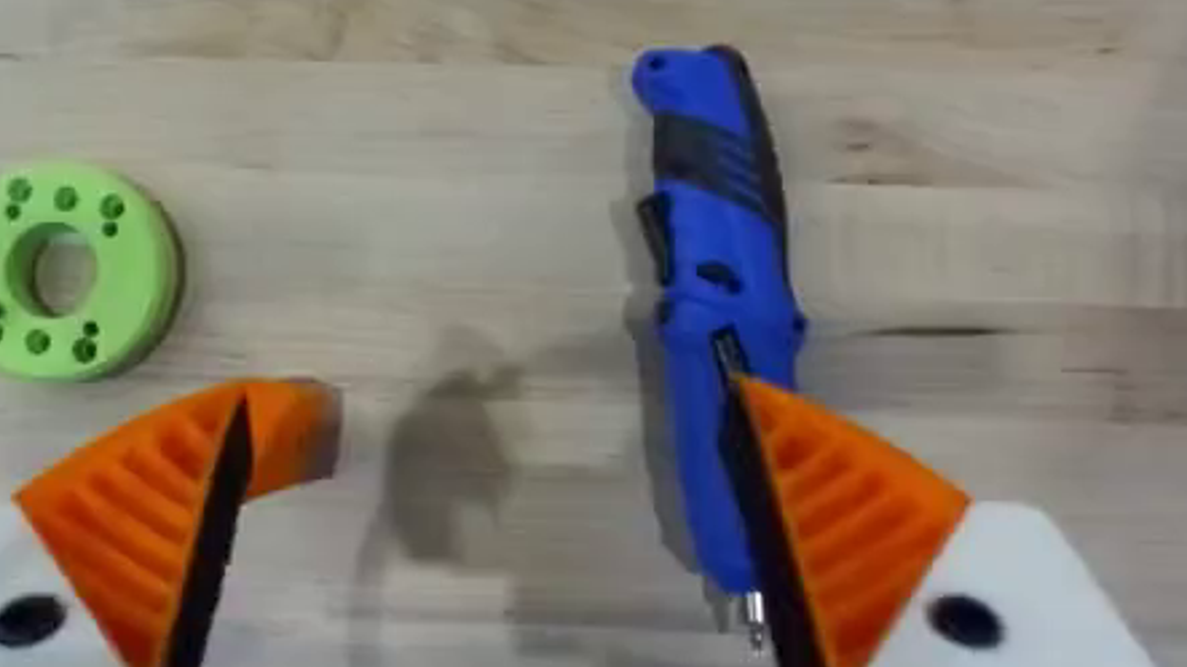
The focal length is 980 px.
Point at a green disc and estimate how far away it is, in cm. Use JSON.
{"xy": [60, 199], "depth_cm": 39.1}
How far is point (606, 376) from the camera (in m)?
0.39
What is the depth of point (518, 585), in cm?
38.8
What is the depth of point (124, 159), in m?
0.41
